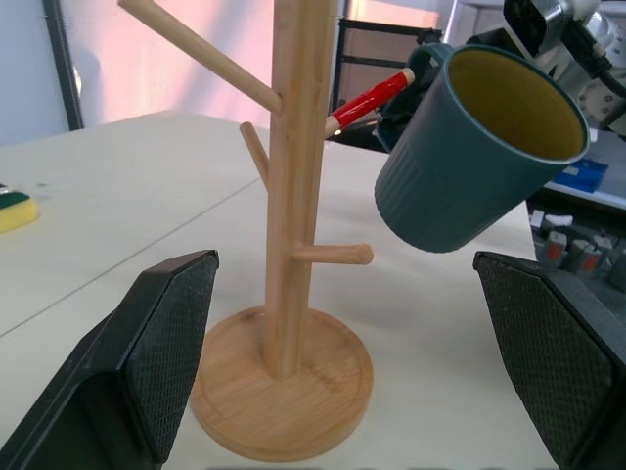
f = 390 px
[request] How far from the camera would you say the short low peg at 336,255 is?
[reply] 17.2 centimetres
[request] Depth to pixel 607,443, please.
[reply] 6.2 centimetres
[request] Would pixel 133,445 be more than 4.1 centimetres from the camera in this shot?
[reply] yep
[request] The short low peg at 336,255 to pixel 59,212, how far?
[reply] 40.3 centimetres
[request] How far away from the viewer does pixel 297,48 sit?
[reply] 16.0 centimetres
